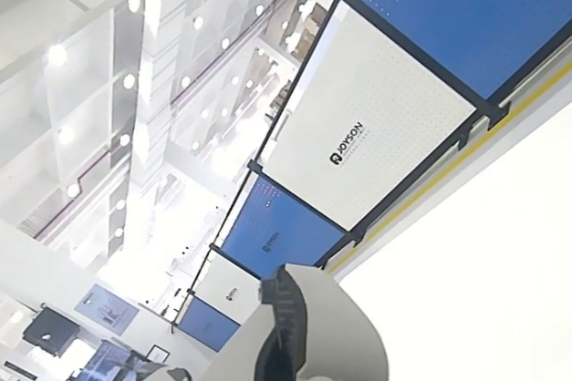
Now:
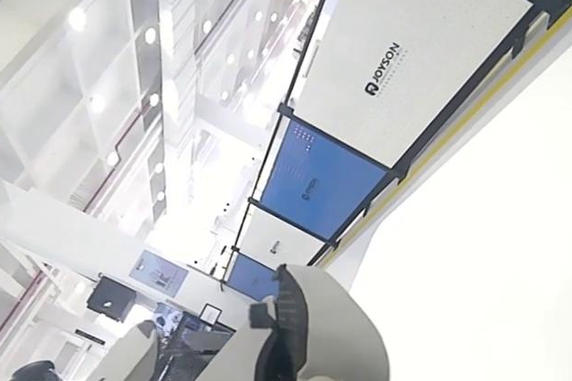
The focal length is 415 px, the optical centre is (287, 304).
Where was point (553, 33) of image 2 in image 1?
[492, 134]
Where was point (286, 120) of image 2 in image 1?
[255, 176]
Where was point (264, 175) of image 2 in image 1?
[227, 224]
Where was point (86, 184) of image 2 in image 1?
[40, 212]
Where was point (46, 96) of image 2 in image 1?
[13, 121]
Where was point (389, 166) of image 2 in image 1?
[346, 229]
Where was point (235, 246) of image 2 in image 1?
[191, 289]
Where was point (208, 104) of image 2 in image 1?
[178, 151]
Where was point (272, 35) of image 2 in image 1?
[246, 98]
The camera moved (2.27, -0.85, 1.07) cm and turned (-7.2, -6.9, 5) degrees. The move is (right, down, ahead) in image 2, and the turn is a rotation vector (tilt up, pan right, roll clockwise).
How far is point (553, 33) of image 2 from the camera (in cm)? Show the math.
In image 1: (492, 134)
Lens distortion: small
Corrected for the turn = (492, 134) rotated by (7.2, 6.9, -5) degrees = (555, 31)
Disparity in x = 555 - 553 = 2 px, too small to triangulate
Estimated depth ~ 182.2 cm
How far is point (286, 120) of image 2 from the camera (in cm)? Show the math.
In image 1: (255, 176)
Lens distortion: small
Corrected for the turn = (255, 176) rotated by (7.2, 6.9, -5) degrees = (291, 118)
Disparity in x = 291 - 286 = 5 px, too small to triangulate
Estimated depth ~ 300.1 cm
